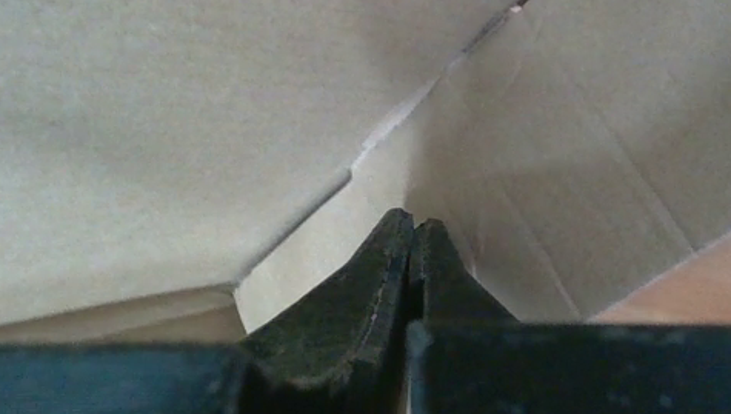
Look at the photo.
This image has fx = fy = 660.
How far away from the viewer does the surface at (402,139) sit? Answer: 15.2 centimetres.
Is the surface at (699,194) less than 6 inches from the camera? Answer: Yes.
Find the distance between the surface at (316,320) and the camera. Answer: 8.8 centimetres.
